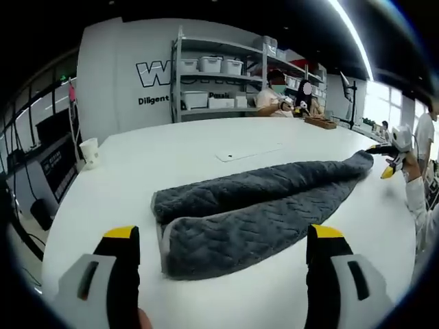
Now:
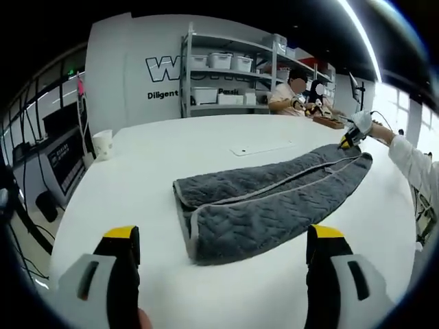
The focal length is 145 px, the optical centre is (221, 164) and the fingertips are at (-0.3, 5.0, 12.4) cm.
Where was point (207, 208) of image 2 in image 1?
[183, 220]
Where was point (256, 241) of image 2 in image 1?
[232, 258]
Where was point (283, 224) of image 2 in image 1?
[266, 238]
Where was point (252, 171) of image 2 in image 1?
[237, 178]
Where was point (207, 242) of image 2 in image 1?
[178, 259]
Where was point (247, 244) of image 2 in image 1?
[222, 261]
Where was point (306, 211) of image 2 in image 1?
[294, 222]
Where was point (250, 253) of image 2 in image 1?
[226, 270]
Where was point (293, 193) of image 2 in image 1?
[280, 202]
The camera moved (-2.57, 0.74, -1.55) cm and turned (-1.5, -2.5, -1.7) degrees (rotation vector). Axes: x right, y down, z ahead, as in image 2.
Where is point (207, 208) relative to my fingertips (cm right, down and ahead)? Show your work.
Match in image 1: (183, 220)
Lens distortion: too large to triangulate
Depth by eye ≈ 19.7 cm
Right of the camera ≈ -2.0 cm
Down from the camera ≈ 6.2 cm
From the fingertips = (right, down, depth) − fingertips = (-2.0, 6.2, 19.7) − (-0.3, 5.0, 12.4) = (-1.7, 1.2, 7.3) cm
Would closing now pinch that exact spot? no
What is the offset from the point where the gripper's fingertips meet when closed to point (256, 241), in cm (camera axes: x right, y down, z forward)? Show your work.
Match in image 1: (232, 258)
Lens distortion: too large to triangulate
Depth by eye ≈ 15.4 cm
Right of the camera ≈ 4.1 cm
Down from the camera ≈ 9.3 cm
From the fingertips = (right, down, depth) − fingertips = (4.1, 9.3, 15.4) − (-0.3, 5.0, 12.4) = (4.4, 4.3, 3.0) cm
Would closing now pinch that exact spot? no
